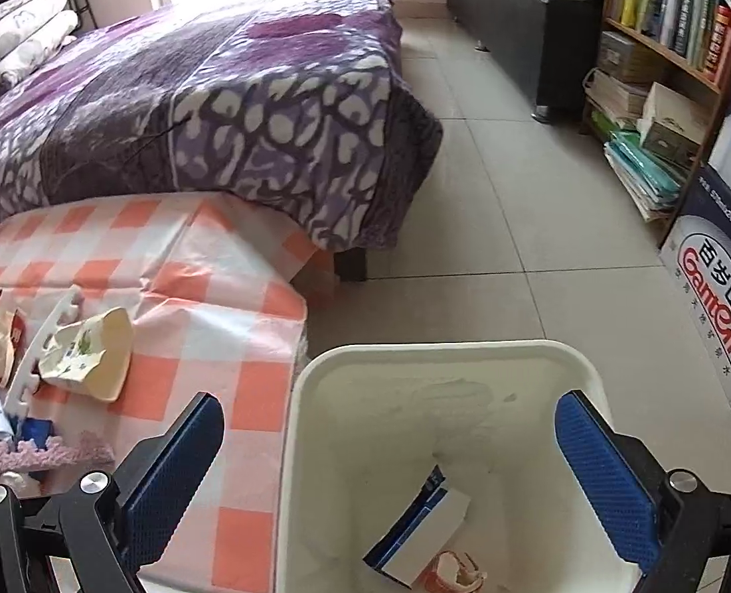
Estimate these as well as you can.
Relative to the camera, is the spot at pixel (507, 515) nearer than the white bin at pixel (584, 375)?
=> No.
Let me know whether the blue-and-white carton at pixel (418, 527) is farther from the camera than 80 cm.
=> No.
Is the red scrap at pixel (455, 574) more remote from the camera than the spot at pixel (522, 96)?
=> No.
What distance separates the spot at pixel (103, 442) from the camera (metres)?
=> Somewhere near 0.25 m.
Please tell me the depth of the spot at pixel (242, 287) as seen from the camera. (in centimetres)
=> It's 37 cm away.
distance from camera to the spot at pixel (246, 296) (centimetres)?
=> About 36 cm.
